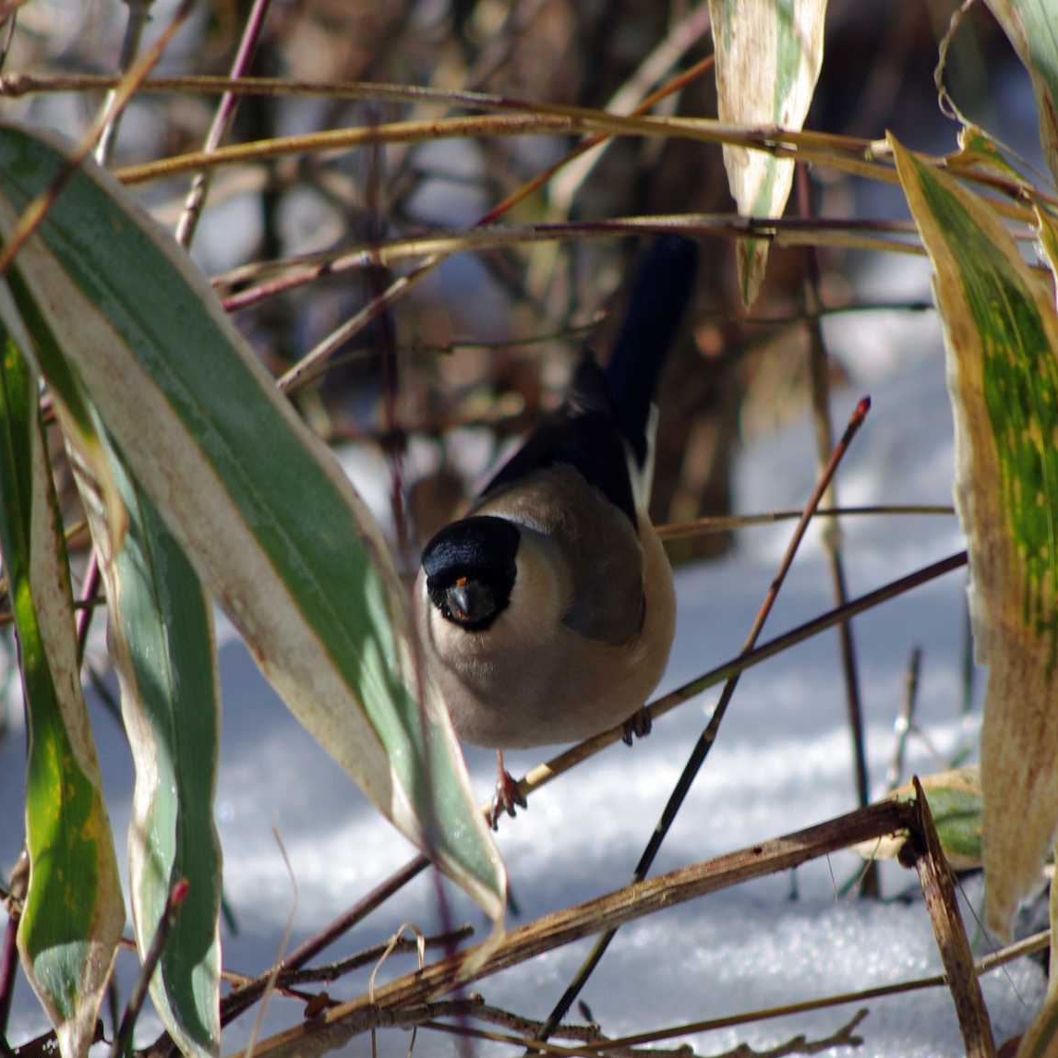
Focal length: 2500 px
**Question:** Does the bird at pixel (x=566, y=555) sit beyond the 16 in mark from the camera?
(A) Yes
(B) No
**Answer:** A

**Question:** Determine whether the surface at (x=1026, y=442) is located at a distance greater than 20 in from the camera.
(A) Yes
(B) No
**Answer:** B

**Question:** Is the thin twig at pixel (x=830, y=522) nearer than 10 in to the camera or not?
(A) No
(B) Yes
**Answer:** A

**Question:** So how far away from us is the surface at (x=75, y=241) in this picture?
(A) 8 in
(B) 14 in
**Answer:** B

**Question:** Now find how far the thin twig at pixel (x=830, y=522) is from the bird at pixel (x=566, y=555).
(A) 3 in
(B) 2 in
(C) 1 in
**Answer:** A

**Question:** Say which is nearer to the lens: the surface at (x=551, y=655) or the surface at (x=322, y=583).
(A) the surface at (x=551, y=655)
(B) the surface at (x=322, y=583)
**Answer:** B

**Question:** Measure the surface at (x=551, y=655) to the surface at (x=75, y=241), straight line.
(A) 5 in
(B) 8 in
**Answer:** B

